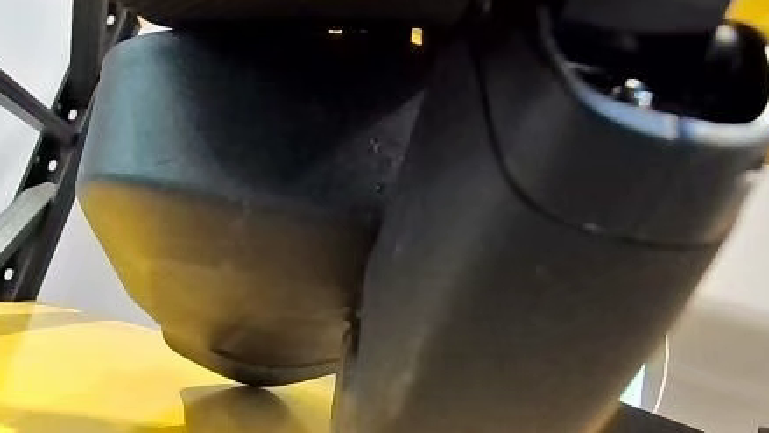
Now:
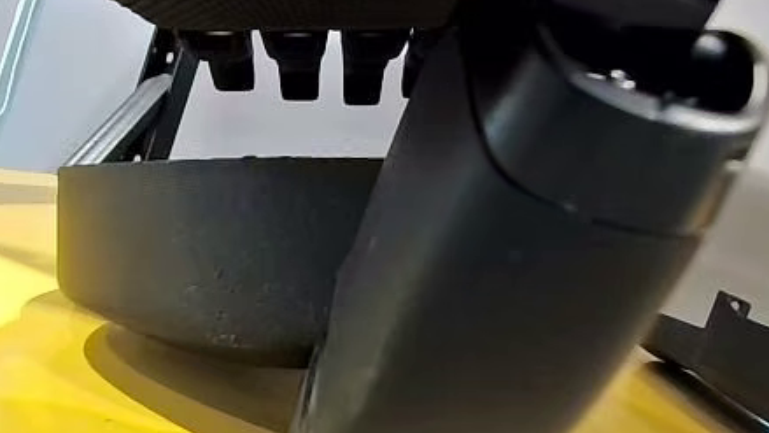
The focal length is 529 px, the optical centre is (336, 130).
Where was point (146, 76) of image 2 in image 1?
[26, 185]
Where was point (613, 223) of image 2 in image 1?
on the gripper
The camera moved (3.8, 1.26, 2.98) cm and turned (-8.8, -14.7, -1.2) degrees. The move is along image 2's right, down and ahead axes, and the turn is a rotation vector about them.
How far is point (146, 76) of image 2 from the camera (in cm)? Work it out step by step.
Same point in image 1: (26, 185)
Lens distortion: small
With the camera's turn undone = (26, 185) rotated by (8.8, 14.7, 1.2) degrees = (188, 97)
Parallax in x = 188 - 146 = 42 px
Pixels from centre = 188 - 336 = -148 px
Depth = (focal length * move right - pixels from centre * move ahead) / parallax = (529 * 3.8 - (-148) * 2.98) / 42 = (2010.2 - (-441.04)) / 42 = 2451.24 / 42 = 58.4 cm
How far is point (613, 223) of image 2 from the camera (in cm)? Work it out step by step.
Same point in image 1: it moves with the camera, so can't triangulate
Depth by eye ~ 5.3 cm
